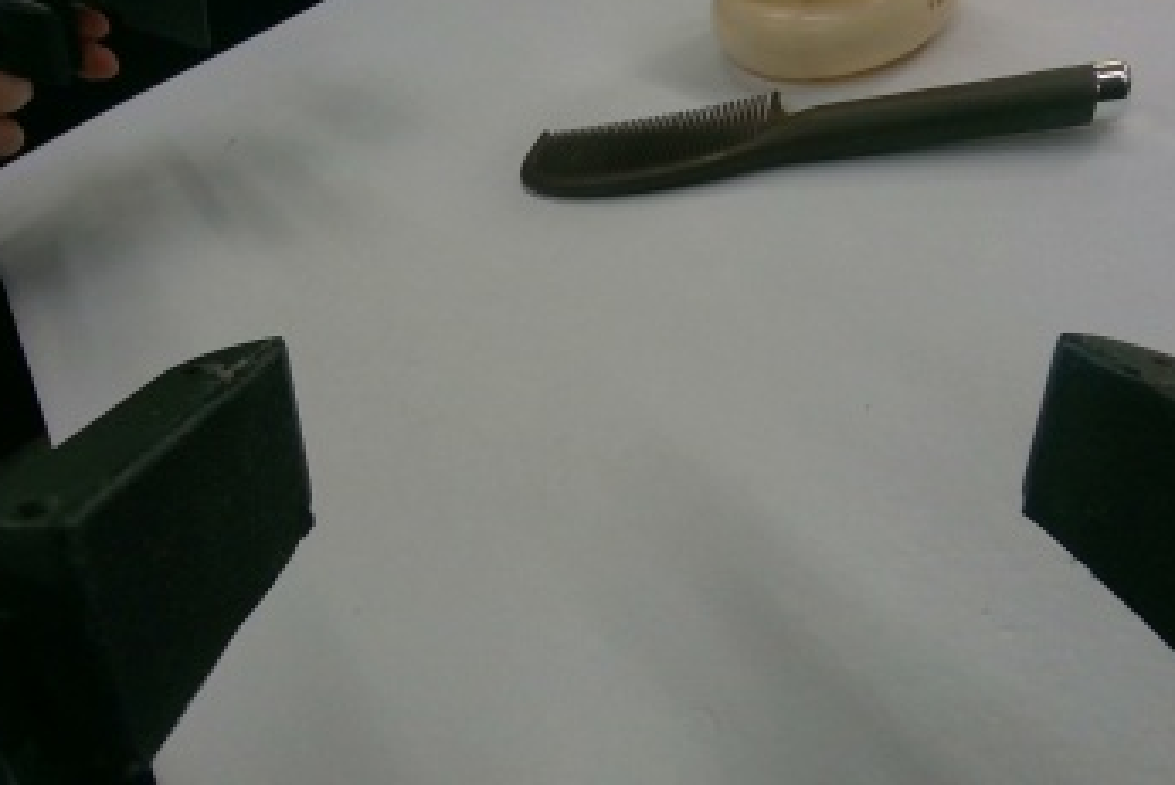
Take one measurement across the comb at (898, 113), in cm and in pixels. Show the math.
Actual size: about 21.4 cm
Edges: (520, 173), (1127, 77)
Apparent size = sqrt((1127 - 520)^2 + (173 - 77)^2) = 615 px
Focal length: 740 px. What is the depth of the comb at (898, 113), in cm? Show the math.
Depth = focal length * actual size / apparent size = 740 * 21.4 / 615 = 25.7 cm
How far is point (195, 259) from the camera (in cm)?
33.2
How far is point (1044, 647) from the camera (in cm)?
14.3
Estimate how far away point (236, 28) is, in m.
0.590
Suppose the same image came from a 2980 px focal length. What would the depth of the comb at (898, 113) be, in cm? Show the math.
Depth = focal length * actual size / apparent size = 2980 * 21.4 / 615 = 103.7 cm
